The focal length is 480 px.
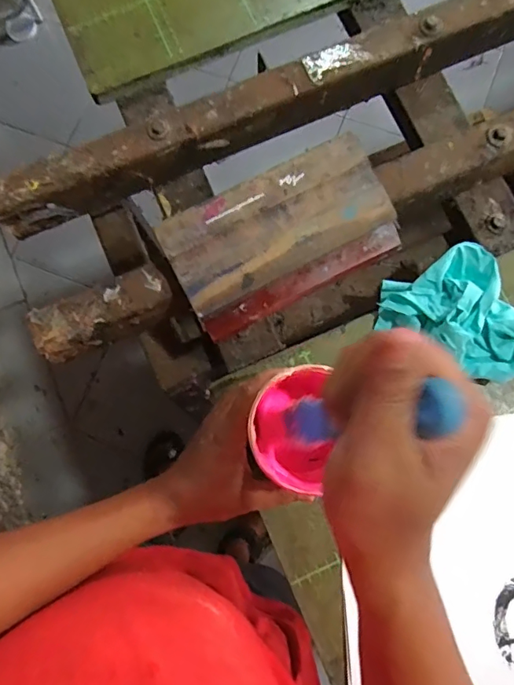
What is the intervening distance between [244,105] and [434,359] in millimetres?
392

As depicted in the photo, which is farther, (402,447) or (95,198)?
(95,198)

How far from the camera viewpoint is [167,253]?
1.373 feet

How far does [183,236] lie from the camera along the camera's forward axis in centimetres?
42.2

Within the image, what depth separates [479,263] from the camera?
452mm

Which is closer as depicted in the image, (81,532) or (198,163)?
(81,532)

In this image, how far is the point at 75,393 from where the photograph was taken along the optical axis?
53.67 inches

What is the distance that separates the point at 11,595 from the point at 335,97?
0.527m

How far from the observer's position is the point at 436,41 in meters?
0.485

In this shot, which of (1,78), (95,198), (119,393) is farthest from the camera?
(1,78)

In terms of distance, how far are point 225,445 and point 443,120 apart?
1.397 ft

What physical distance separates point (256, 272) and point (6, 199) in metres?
0.254

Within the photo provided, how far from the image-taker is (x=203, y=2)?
54.0 cm

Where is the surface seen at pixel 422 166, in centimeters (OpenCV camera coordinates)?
(15.8, -16.7, 45.9)

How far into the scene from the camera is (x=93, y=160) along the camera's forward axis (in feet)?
1.532

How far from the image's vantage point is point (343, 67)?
0.474 meters

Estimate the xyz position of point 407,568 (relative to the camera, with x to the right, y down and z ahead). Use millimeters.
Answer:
(64, 97, 206)

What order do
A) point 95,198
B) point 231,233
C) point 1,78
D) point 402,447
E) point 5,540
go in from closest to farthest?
point 402,447 → point 5,540 → point 231,233 → point 95,198 → point 1,78

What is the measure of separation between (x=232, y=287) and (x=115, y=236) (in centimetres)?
20.8

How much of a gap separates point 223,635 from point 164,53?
56.4 cm

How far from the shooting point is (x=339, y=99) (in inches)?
20.17

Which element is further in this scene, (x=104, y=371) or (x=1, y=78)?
(x=1, y=78)

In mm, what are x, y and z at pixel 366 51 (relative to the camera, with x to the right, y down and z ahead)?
(107, -284, 470)
